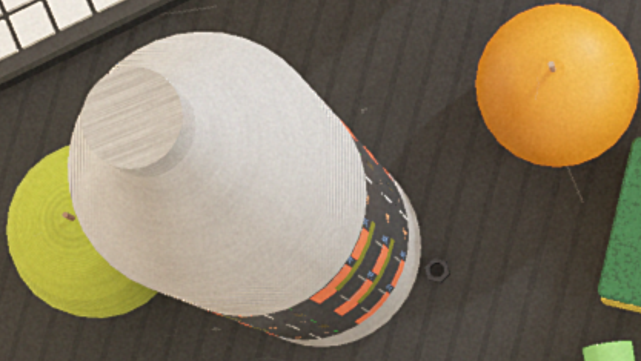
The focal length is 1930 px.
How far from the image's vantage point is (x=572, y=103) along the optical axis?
0.792m

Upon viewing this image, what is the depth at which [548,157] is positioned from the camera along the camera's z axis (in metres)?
0.810

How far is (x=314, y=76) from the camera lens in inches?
34.52

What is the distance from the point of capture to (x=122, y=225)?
0.611 meters

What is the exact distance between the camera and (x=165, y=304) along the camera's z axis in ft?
2.863

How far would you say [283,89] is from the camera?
0.624m

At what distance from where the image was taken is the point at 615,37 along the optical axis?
80.6cm

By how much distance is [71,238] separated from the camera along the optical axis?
812 mm
